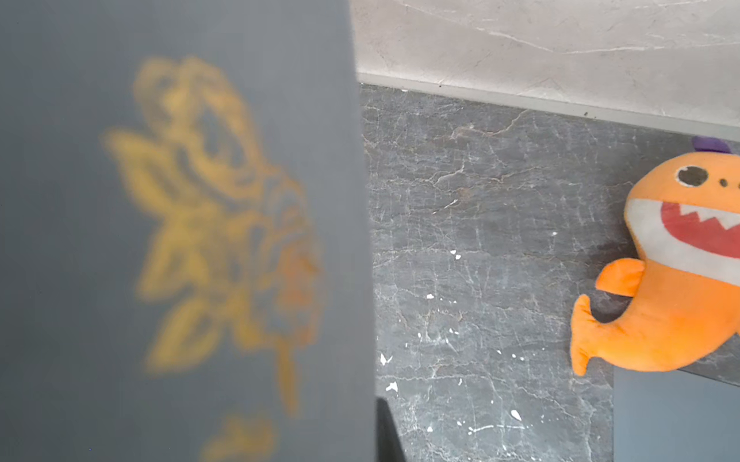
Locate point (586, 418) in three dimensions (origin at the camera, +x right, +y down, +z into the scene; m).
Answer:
(0.189, 0.150, 0.351)

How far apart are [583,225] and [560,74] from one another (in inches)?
7.42

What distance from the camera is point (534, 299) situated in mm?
397

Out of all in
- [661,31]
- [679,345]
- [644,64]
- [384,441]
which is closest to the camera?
[384,441]

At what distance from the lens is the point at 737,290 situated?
1.029 ft

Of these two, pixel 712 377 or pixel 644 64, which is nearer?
pixel 712 377

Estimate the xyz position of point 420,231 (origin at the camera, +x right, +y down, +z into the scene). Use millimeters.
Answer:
(56, -2, 442)

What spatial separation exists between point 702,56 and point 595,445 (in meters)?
0.393

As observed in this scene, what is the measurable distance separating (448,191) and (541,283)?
0.449ft

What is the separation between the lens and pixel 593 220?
423 millimetres

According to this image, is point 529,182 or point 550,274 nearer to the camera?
point 550,274

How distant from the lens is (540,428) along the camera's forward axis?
352 millimetres

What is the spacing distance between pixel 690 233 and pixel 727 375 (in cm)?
12.7

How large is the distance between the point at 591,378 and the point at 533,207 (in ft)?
0.551

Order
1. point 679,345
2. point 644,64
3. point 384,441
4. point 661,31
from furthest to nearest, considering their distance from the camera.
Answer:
point 644,64
point 661,31
point 679,345
point 384,441

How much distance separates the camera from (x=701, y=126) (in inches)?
18.08

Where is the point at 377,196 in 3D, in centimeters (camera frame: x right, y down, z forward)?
(0.8, -4.1, 46.5)

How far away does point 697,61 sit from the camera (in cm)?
41.2

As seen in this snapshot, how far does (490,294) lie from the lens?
0.404 meters

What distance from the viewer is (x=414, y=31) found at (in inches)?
19.21

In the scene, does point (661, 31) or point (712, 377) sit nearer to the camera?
point (712, 377)

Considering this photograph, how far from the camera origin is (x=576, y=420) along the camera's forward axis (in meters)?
0.352

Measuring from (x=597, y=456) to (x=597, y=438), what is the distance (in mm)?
13
